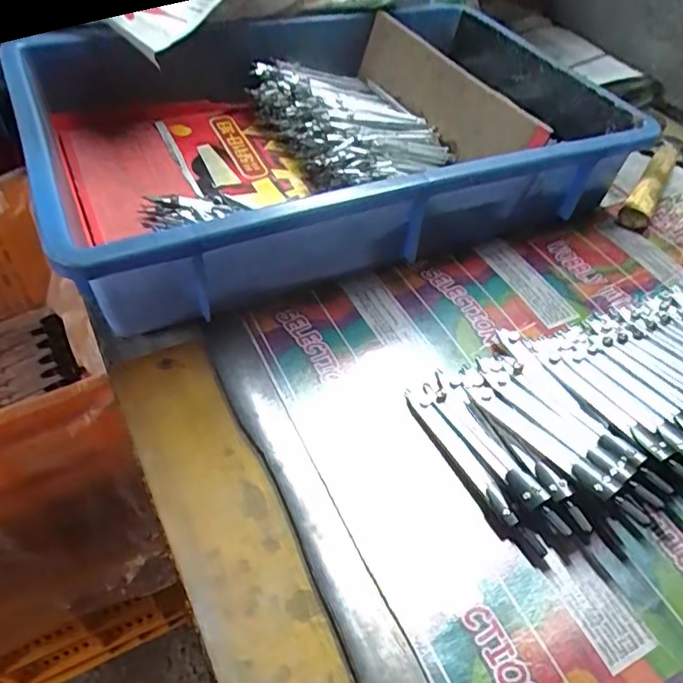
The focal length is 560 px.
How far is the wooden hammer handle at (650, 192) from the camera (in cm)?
50.0
